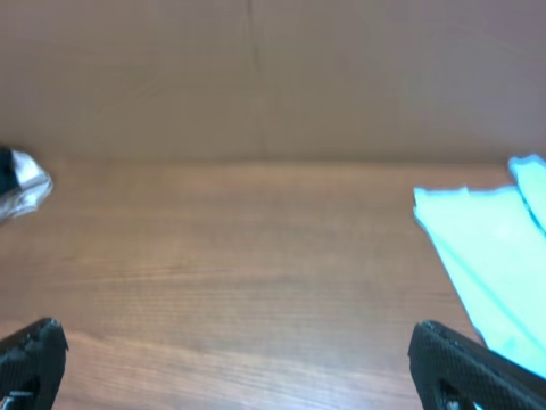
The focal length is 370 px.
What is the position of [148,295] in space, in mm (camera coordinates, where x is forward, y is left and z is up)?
(505, 176, -127)

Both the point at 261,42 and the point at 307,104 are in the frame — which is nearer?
the point at 261,42

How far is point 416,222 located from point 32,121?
724mm

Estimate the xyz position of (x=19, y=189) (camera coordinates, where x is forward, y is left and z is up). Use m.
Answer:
(0.632, 0.465, 0.028)

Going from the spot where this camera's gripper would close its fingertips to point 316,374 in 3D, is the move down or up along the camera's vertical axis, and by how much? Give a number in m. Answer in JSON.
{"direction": "down", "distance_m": 0.156}

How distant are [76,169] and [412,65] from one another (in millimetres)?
642

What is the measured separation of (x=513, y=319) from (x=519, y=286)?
4.9 cm

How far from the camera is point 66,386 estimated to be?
419 mm

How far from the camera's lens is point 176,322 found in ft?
1.55

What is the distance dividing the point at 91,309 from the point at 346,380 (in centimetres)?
34.5

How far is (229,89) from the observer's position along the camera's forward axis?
60.2 centimetres

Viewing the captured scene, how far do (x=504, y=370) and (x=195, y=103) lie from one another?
618 mm

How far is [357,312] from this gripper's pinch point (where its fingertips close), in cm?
40.9

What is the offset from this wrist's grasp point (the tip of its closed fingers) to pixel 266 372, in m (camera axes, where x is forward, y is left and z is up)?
(0.331, -0.002, -0.158)

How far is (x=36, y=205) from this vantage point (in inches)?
25.71

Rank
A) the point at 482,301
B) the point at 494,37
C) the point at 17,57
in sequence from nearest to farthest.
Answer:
the point at 482,301, the point at 494,37, the point at 17,57

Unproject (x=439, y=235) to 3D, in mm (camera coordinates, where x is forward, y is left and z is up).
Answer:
(549, -235, -43)

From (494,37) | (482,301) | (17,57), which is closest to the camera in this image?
(482,301)

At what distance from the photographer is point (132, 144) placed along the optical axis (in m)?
0.71

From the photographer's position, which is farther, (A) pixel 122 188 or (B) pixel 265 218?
(A) pixel 122 188

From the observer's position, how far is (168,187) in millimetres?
668

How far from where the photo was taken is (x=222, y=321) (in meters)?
0.47

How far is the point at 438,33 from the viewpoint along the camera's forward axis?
51.8 centimetres

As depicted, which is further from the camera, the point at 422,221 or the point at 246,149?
the point at 246,149

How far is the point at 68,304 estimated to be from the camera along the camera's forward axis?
0.50 meters

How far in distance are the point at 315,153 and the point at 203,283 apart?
322 mm

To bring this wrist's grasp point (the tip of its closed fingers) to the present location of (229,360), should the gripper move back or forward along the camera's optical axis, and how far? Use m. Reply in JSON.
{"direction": "forward", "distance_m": 0.341}
